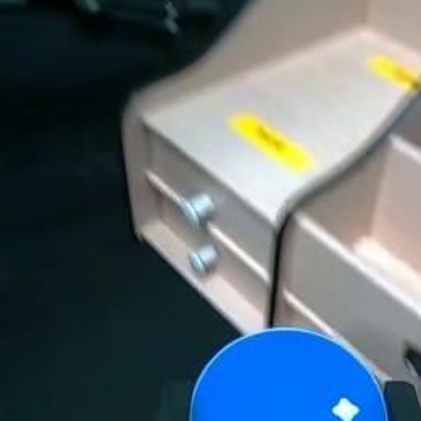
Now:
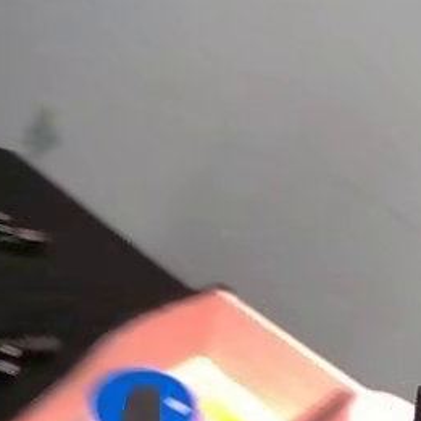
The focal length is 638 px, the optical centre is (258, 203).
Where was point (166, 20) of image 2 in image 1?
out of view
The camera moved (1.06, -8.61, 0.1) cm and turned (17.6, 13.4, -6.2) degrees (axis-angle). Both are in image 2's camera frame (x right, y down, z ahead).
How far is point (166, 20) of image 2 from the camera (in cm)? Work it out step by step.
Same point in image 1: out of view, so can't triangulate
Depth by eye ≈ 64.6 cm
